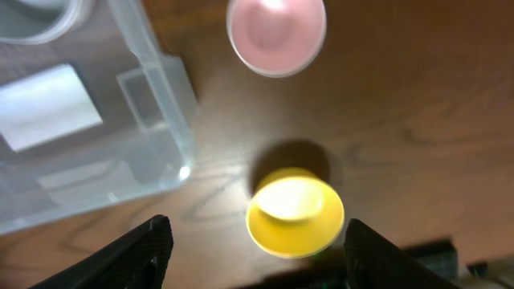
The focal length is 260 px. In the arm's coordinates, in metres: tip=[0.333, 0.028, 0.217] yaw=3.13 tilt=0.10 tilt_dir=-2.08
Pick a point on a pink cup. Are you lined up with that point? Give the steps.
Pink cup: pixel (275, 27)
Going straight down, the gripper lands at: (247, 107)
Error right in the image ≈ 0.031 m
Error up in the image ≈ 0.088 m
Image right, in the arm's axes = (cos(yaw), sin(yaw)) = (cos(3.13), sin(3.13)) = (-1.000, 0.012)
Image up, in the arm's axes = (-sin(yaw), cos(yaw)) = (-0.012, -1.000)
Move = error right × image right + error up × image up = 0.031 × (-1.000, 0.012) + 0.088 × (-0.012, -1.000) = (-0.032, -0.088) m
New position = tip + move = (0.333, 0.028) + (-0.032, -0.088) = (0.301, -0.060) m
Length of the move = √((-0.032)² + (-0.088)²) = 0.094 m
Lined up (within 0.02 m)? 0.094 ≥ 0.02, so no
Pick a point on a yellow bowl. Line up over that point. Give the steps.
Yellow bowl: pixel (291, 238)
Going straight down, the gripper lands at: (247, 107)
Error right in the image ≈ 0.060 m
Error up in the image ≈ -0.178 m
Image right, in the arm's axes = (cos(yaw), sin(yaw)) = (cos(3.13), sin(3.13)) = (-1.000, 0.012)
Image up, in the arm's axes = (-sin(yaw), cos(yaw)) = (-0.012, -1.000)
Move = error right × image right + error up × image up = 0.060 × (-1.000, 0.012) + (-0.178) × (-0.012, -1.000) = (-0.058, 0.179) m
New position = tip + move = (0.333, 0.028) + (-0.058, 0.179) = (0.275, 0.207) m
Length of the move = √((-0.058)² + 0.179²) = 0.188 m
Already lined up (within 0.02 m)? 0.188 ≥ 0.02, so no
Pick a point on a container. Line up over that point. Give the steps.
Container: pixel (102, 160)
Going straight down, the gripper lands at: (247, 107)
Error right in the image ≈ -0.186 m
Error up in the image ≈ -0.068 m
Image right, in the arm's axes = (cos(yaw), sin(yaw)) = (cos(3.13), sin(3.13)) = (-1.000, 0.012)
Image up, in the arm's axes = (-sin(yaw), cos(yaw)) = (-0.012, -1.000)
Move = error right × image right + error up × image up = -0.186 × (-1.000, 0.012) + (-0.068) × (-0.012, -1.000) = (0.187, 0.066) m
New position = tip + move = (0.333, 0.028) + (0.187, 0.066) = (0.520, 0.094) m
Length of the move = √(0.187² + 0.066²) = 0.198 m
Already lined up (within 0.02 m)? 0.198 ≥ 0.02, so no
